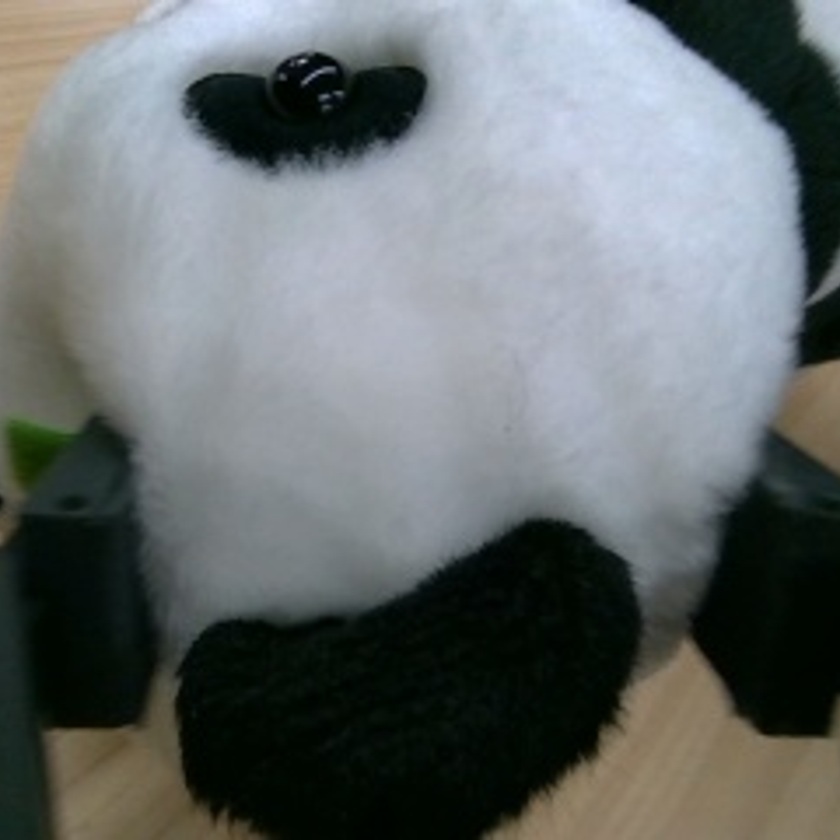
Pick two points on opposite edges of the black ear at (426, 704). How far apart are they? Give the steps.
Actual size ≈ 4.2 cm
Opposite edges: (187, 783), (640, 635)
Size in the image = √((640 − 187)² + (783 − 635)²) = 477 px
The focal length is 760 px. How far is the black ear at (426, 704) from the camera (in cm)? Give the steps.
Distance from the camera = focal length × actual size ÷ size in the image = 760 × 4.2 ÷ 477 = 6.7 cm
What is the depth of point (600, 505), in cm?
8.2
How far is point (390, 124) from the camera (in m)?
0.085
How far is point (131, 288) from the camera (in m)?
0.090
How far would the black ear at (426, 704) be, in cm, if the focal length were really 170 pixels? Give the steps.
Distance from the camera = focal length × actual size ÷ size in the image = 170 × 4.2 ÷ 477 = 1.5 cm
